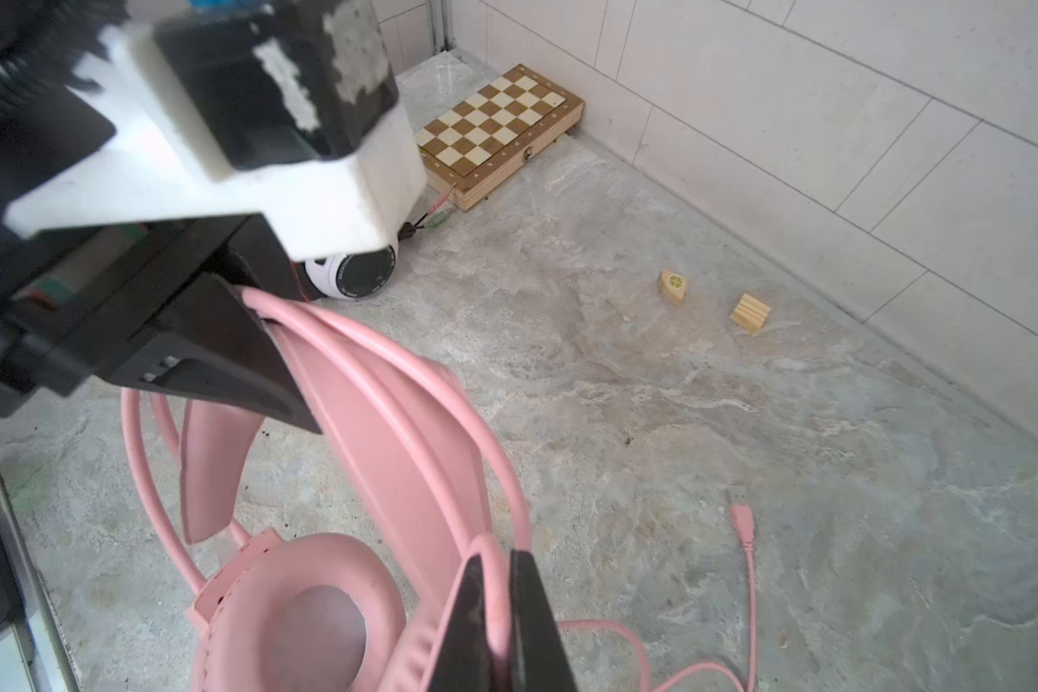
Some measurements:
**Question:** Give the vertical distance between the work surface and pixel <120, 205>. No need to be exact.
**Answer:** About 33 centimetres

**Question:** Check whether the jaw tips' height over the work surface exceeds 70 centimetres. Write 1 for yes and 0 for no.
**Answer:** 0

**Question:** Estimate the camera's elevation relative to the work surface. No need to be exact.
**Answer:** About 41 centimetres

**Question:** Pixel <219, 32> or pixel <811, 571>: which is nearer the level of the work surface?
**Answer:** Pixel <811, 571>

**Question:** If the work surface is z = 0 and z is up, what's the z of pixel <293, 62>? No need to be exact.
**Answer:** About 37 centimetres

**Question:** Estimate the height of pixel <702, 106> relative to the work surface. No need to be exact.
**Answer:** About 9 centimetres

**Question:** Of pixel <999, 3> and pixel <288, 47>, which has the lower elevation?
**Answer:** Pixel <999, 3>

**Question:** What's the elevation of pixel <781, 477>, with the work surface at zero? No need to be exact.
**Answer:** About 0 centimetres

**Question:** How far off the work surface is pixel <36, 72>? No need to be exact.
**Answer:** About 35 centimetres

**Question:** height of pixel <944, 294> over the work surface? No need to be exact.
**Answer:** About 6 centimetres

